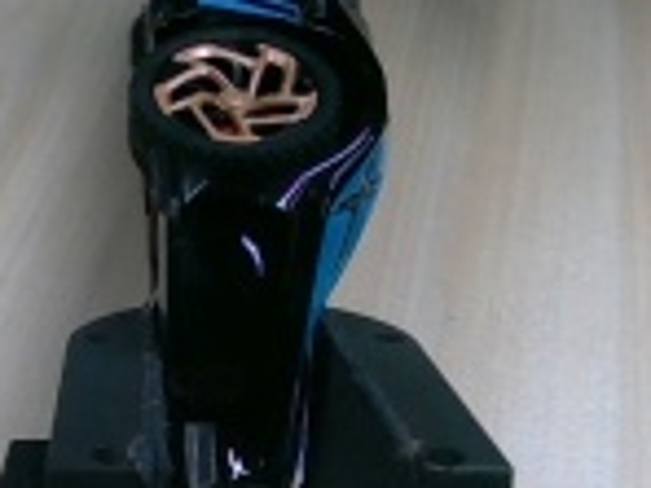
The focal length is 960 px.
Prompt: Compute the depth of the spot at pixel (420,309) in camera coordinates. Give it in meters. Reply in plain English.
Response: From the lens, the spot at pixel (420,309) is about 0.168 m away.

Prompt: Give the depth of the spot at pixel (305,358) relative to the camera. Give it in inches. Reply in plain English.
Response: The depth of the spot at pixel (305,358) is 3.6 in.

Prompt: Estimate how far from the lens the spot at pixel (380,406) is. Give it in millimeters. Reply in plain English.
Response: Seen from the camera, the spot at pixel (380,406) lies at a depth of 80 mm.

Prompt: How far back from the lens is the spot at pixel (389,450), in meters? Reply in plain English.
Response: The spot at pixel (389,450) lies at roughly 0.077 m from the camera.

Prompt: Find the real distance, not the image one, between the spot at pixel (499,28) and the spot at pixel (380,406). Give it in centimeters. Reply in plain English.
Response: As the crow flies, the spot at pixel (499,28) to the spot at pixel (380,406) is 16.2 cm.

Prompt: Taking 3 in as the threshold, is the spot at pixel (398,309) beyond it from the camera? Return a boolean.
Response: True

